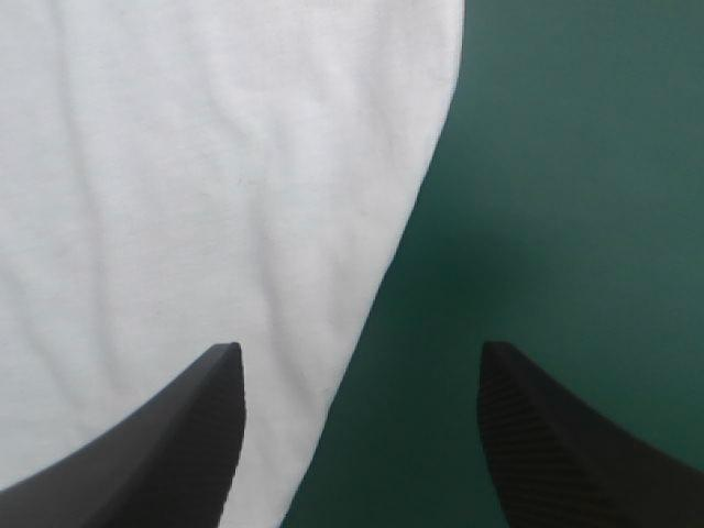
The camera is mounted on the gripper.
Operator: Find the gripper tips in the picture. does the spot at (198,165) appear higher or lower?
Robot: Higher.
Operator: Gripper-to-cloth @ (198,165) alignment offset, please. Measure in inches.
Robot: Left 2.1 in, up 1.2 in.
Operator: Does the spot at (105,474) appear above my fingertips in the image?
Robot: No.
